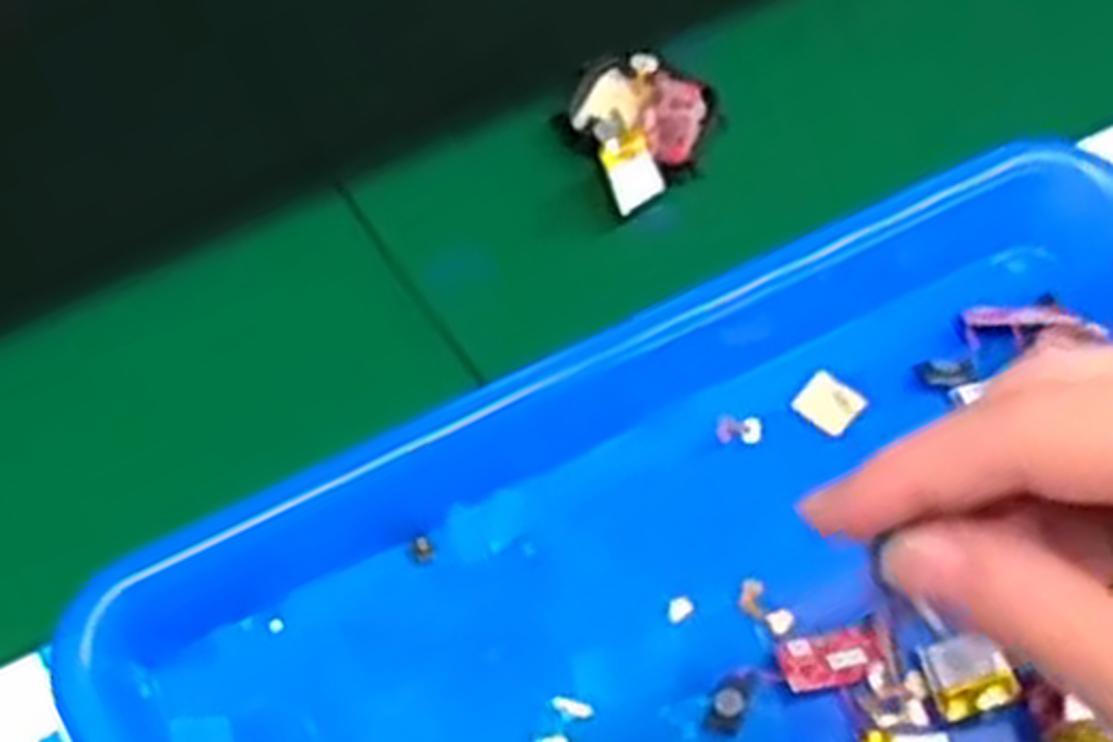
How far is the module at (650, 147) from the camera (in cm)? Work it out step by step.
Edges: (590, 72), (663, 196)
True size: about 4.5 cm
Size in the image = sqrt((663 - 590)^2 + (196 - 72)^2) = 144 px
Focal length: about 1640 px
Distance from the camera = focal length * true size / size in the image = 1640 * 4.5 / 144 = 51.2 cm
